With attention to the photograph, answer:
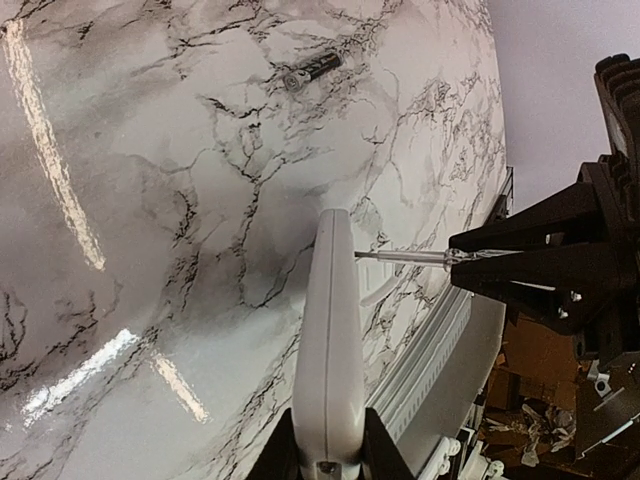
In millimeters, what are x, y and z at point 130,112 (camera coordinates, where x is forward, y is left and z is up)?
(101, 70, 48)

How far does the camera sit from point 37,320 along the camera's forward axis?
84 mm

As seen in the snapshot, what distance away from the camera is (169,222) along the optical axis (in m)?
0.121

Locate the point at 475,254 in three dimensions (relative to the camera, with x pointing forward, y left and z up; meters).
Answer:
(0.159, -0.075, -0.004)

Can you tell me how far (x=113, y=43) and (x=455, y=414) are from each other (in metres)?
0.704

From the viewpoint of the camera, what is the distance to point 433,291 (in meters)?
0.345

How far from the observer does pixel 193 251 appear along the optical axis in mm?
131

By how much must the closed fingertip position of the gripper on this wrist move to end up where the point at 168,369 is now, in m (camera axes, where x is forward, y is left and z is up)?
(0.034, 0.069, 0.001)

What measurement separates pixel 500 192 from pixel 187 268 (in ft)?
1.924

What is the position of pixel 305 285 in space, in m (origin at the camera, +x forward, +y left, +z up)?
(0.188, 0.012, -0.022)

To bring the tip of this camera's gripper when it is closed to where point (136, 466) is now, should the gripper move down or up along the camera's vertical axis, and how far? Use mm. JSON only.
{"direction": "down", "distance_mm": 47}

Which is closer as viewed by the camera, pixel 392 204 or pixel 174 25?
pixel 174 25

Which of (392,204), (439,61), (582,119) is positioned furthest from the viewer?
(582,119)

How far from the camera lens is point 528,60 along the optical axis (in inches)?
18.86

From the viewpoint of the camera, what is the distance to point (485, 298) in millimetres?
565

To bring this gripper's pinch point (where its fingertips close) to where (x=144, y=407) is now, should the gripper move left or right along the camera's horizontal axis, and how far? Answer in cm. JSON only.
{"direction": "left", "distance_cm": 7.9}

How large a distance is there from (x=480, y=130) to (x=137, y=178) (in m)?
0.445

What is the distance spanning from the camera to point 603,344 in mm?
123

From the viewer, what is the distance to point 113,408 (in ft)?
0.353

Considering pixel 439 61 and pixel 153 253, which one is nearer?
pixel 153 253

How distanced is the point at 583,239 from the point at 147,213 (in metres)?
0.193

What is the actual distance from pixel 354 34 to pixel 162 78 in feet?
0.442

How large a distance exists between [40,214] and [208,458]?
142mm

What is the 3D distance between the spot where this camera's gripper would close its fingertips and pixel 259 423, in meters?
0.102

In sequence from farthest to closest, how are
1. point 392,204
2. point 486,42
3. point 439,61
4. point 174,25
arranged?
point 486,42
point 439,61
point 392,204
point 174,25

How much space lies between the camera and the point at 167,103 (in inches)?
4.37

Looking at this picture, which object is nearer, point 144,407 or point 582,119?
point 144,407
